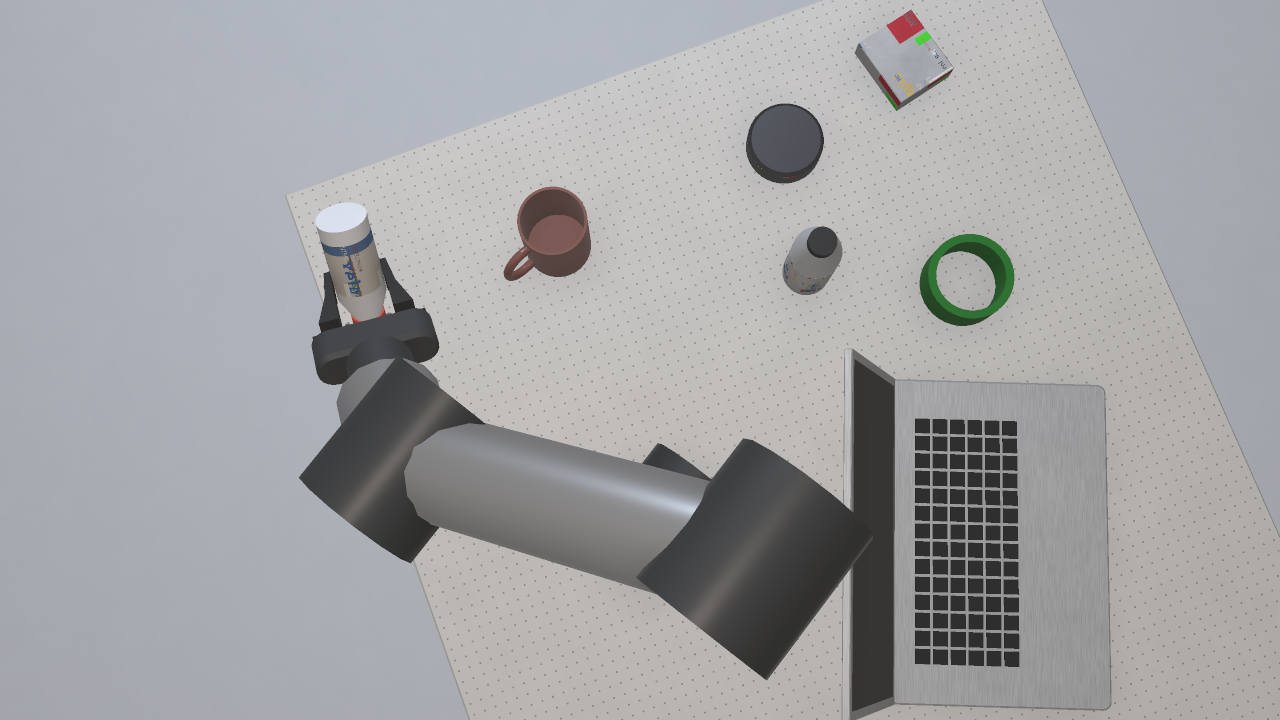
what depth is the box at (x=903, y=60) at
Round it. I'd estimate 1.6 m.
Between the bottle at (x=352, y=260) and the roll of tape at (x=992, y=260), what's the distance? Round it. roughly 0.7 m
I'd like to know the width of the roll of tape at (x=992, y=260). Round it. Approximately 0.1 m.
